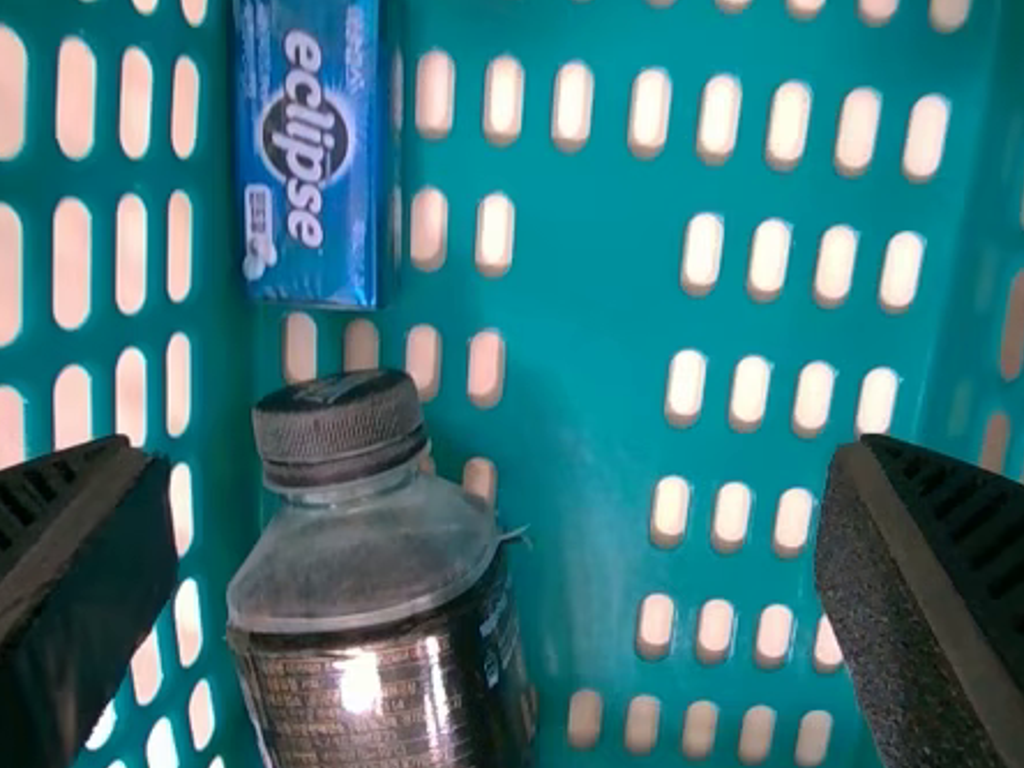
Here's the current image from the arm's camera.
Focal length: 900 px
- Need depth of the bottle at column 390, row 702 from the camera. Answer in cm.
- 20.4 centimetres
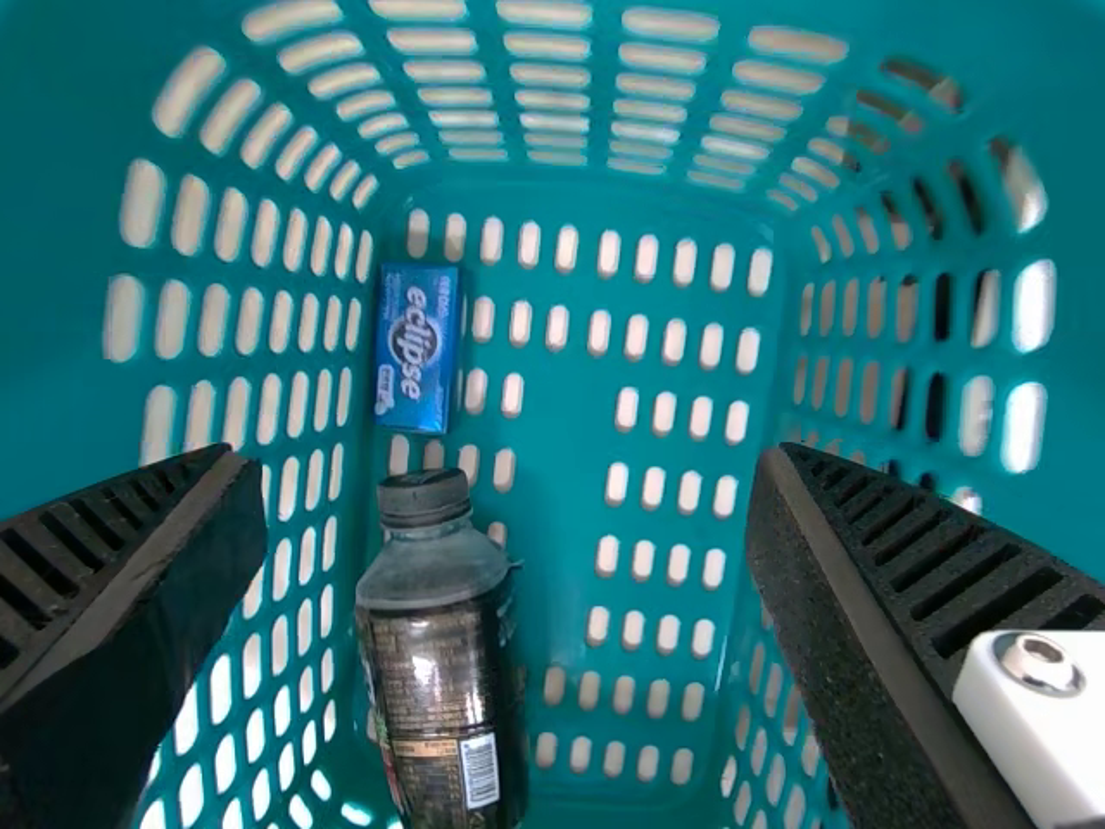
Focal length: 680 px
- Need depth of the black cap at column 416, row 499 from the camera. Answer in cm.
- 28.1 centimetres
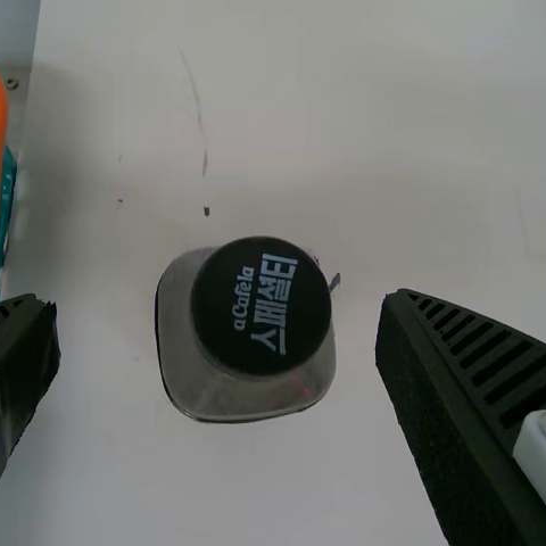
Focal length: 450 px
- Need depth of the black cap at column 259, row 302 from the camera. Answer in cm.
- 11.6 centimetres
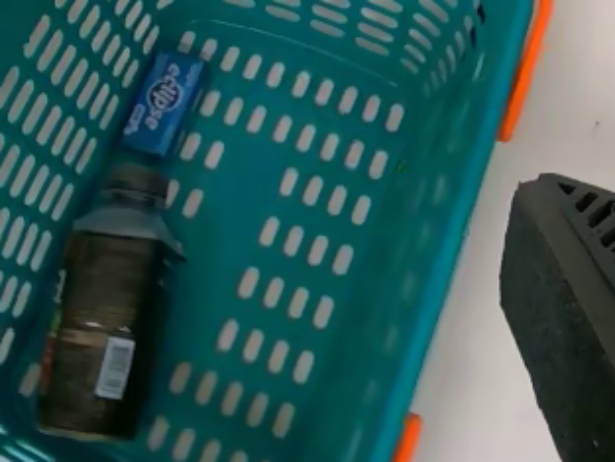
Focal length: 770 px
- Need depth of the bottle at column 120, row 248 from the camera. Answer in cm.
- 45.7 centimetres
